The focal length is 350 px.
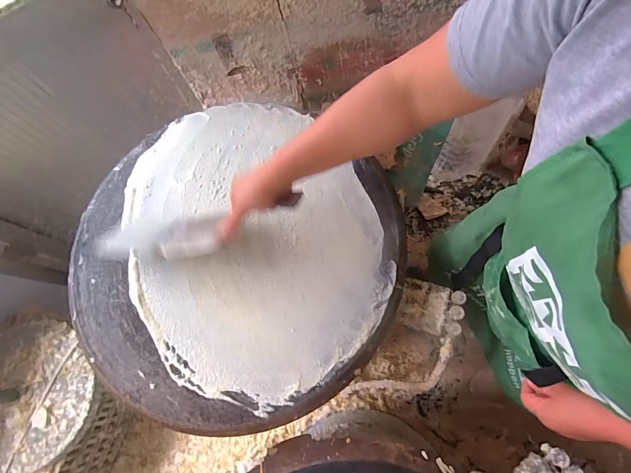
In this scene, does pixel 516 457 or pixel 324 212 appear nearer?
pixel 324 212

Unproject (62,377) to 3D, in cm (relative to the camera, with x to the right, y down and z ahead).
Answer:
(-73.4, 41.2, 106.8)

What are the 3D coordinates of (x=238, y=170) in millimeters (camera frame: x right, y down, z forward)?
(-154, -133, 724)

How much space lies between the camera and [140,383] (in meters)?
0.63

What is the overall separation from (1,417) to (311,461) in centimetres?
101.8

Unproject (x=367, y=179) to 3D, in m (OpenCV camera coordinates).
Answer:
(0.104, -0.112, 0.689)

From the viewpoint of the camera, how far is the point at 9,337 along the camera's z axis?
1.16 meters

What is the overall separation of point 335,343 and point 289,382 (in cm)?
9.9

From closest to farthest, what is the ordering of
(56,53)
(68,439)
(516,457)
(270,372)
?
(270,372) < (56,53) < (68,439) < (516,457)

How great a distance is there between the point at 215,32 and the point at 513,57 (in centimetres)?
74.4

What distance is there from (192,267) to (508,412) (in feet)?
3.90

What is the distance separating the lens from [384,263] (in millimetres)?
629

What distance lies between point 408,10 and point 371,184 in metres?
0.43

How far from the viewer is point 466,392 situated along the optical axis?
48.51 inches

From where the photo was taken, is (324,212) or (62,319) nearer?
(324,212)

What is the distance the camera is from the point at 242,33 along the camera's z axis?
82.0 cm

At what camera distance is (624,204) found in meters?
0.20

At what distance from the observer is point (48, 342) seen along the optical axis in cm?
111.0

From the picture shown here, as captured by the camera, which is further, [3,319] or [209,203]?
[3,319]

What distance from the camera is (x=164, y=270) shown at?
0.67 meters

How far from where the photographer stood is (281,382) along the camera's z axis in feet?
1.94

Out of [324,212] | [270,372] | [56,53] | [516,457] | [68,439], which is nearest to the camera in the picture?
[270,372]

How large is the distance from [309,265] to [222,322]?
0.599ft
